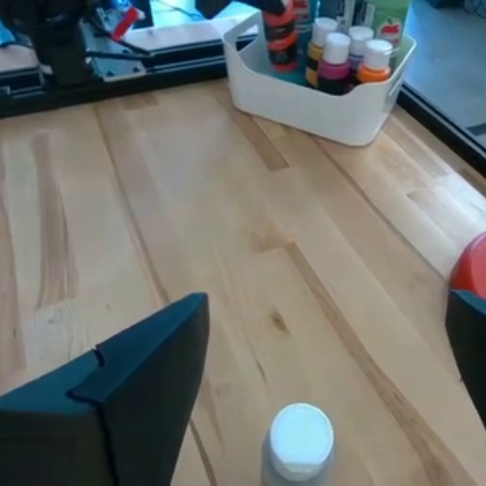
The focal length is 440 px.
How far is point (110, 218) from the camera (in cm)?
39.6
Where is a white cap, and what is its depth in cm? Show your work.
Position in the image: (301, 429)
Edges: (270, 442), (332, 442)
Span in pixels = 332 - 270 = 62 px
True span ≈ 2.5 cm
Depth = focal length · true span / span in pixels = 440 · 2.5 / 62 = 17.7 cm
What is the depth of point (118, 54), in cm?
53.0
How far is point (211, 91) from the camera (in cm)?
55.6
